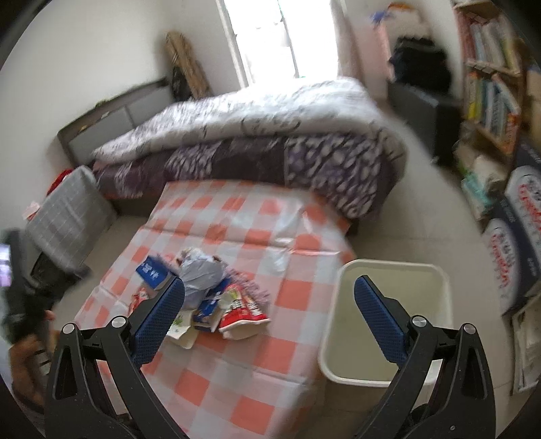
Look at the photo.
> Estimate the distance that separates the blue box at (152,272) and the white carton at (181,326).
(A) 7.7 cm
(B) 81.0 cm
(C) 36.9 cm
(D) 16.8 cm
D
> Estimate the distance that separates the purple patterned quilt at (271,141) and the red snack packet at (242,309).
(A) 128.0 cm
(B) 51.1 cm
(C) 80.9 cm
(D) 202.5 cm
B
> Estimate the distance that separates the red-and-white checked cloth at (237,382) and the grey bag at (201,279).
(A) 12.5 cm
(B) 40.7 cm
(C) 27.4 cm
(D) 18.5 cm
D
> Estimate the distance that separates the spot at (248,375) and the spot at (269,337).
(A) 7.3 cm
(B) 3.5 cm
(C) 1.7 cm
A
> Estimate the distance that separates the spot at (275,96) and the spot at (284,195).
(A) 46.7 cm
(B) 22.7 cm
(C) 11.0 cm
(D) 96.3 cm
D
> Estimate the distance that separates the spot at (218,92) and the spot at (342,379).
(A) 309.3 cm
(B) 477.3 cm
A
